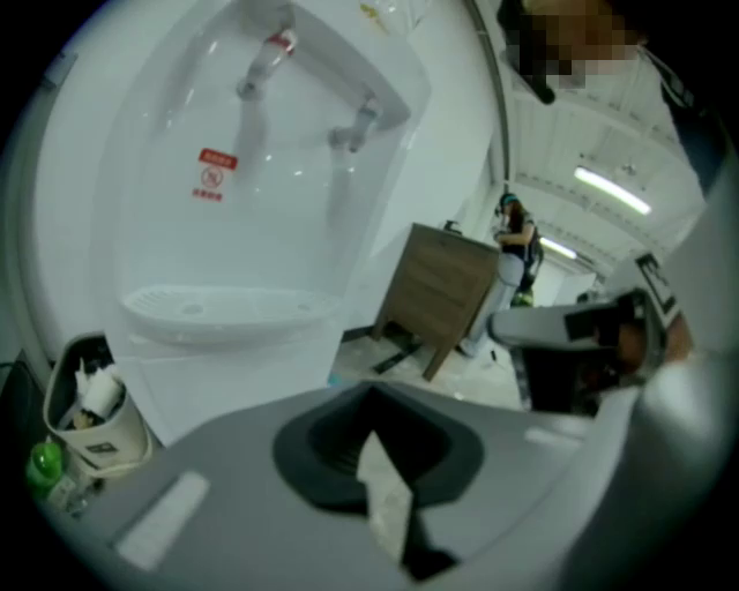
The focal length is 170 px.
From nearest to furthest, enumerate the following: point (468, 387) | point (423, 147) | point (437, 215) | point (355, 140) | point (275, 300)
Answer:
point (355, 140)
point (275, 300)
point (423, 147)
point (468, 387)
point (437, 215)

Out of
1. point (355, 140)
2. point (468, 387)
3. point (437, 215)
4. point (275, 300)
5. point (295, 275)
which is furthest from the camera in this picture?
point (437, 215)

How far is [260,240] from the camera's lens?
164 mm

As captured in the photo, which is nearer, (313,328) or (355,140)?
(355,140)

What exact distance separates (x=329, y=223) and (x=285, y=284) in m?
0.097

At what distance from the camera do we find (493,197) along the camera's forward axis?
2560 mm

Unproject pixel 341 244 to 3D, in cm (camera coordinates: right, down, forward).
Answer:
(-4.1, -7.1, 23.5)

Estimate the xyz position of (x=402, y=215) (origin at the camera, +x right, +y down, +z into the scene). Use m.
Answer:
(0.156, -0.397, 0.814)

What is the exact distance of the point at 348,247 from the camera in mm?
236

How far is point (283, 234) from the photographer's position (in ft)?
0.590

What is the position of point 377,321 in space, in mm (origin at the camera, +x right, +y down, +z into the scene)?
(37, 163, 1060)

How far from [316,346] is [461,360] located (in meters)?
1.328

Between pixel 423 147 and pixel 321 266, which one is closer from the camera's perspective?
pixel 321 266

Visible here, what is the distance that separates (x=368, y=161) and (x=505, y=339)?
0.834ft

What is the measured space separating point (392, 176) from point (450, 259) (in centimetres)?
69.0

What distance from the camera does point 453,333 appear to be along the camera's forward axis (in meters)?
0.788

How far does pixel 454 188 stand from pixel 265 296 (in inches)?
55.72

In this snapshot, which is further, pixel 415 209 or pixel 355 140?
pixel 415 209

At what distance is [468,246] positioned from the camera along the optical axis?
0.744 meters

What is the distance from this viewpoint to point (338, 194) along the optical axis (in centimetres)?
20.3

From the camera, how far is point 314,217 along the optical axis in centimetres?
19.7

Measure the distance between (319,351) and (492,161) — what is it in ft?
11.592

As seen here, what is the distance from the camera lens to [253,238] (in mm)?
158
